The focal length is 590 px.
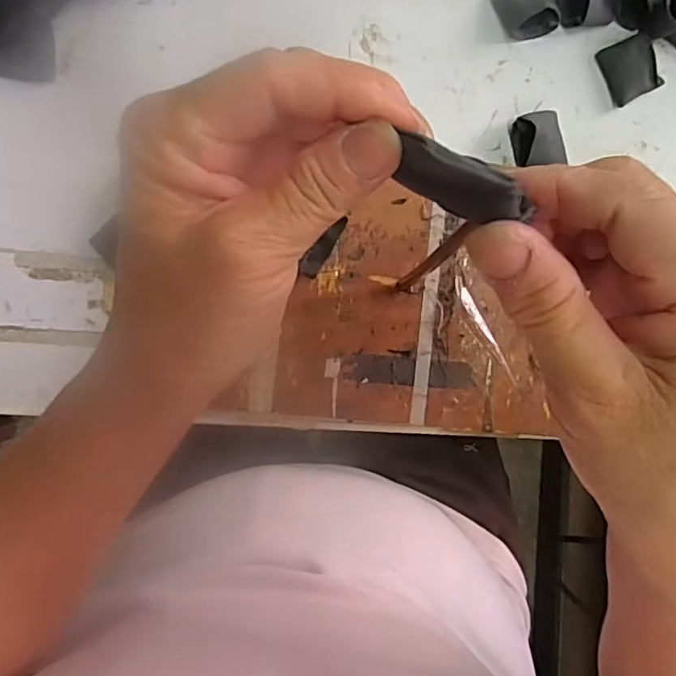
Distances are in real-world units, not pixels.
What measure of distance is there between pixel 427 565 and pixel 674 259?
27.8cm

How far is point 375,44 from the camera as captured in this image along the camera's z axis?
0.388 metres

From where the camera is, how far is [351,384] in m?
0.383

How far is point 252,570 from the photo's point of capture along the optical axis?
33.1 cm

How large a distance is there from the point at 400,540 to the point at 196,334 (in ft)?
0.838

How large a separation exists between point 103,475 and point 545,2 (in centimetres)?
38.4

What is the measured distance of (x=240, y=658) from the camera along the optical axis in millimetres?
252

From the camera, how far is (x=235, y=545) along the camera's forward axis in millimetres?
351

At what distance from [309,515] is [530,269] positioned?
26.4 cm

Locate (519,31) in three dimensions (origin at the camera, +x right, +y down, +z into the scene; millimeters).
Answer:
(131, -218, 383)

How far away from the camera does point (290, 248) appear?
15.7cm

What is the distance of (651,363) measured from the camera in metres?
0.143

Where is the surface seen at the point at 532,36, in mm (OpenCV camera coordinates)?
(141, -216, 387)

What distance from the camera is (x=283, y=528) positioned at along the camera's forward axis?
0.361 meters

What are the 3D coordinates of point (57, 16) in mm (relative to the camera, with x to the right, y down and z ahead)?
(-173, -205, 372)

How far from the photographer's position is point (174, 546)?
1.154ft
